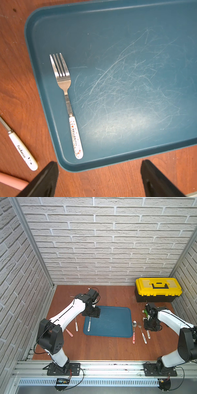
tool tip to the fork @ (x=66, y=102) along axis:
10.6 cm.
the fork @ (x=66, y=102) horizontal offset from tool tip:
Left: 6.0 cm.
